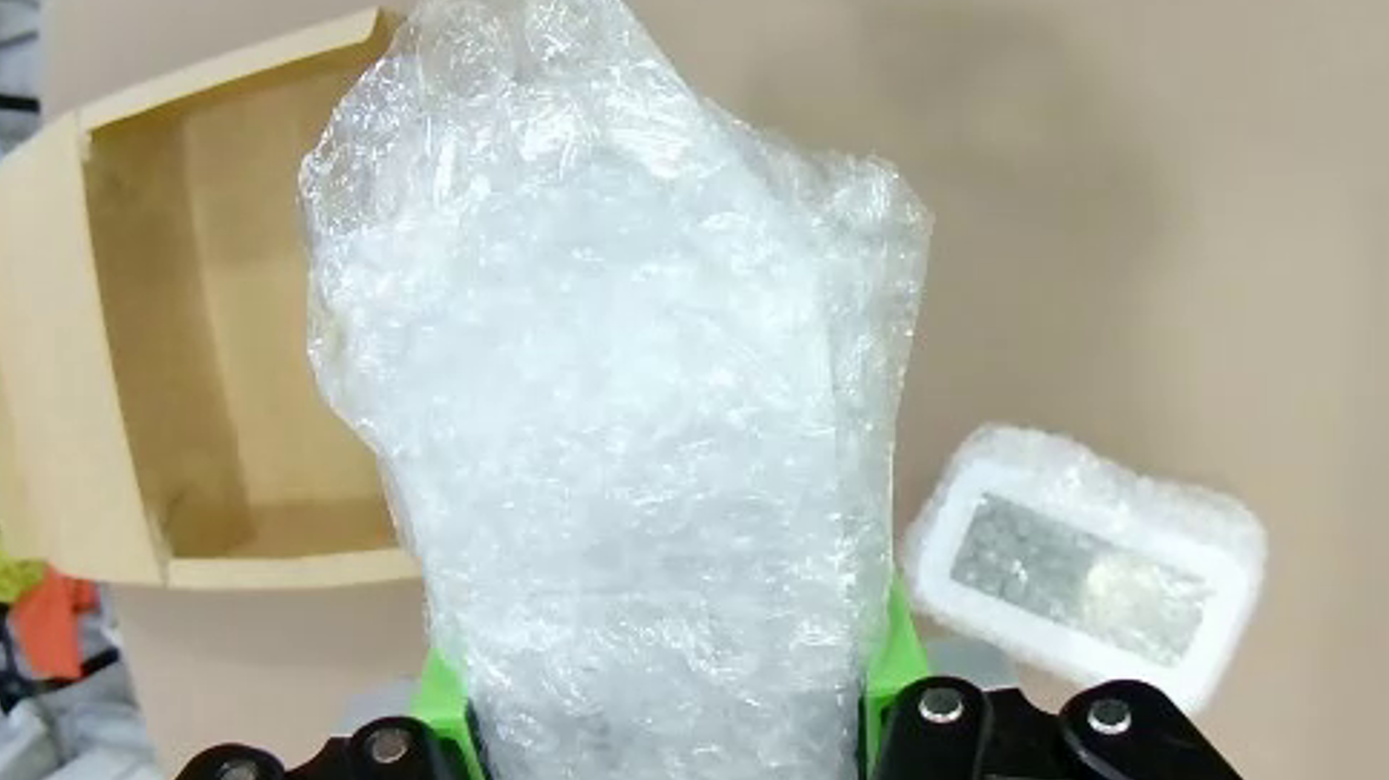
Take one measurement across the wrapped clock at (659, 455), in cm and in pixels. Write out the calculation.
Physical size ≈ 5.7 cm
Endpoints: (374, 455), (891, 455)
Apparent size = 891 − 374 = 517 px
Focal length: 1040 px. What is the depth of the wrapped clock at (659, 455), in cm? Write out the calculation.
Depth = focal length × physical size / apparent size = 1040 × 5.7 / 517 = 11.5 cm
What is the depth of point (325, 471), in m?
0.535
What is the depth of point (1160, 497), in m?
0.397
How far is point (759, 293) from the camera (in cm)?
10.2
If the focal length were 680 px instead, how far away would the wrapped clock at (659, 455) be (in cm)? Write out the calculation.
Depth = focal length × physical size / apparent size = 680 × 5.7 / 517 = 7.5 cm
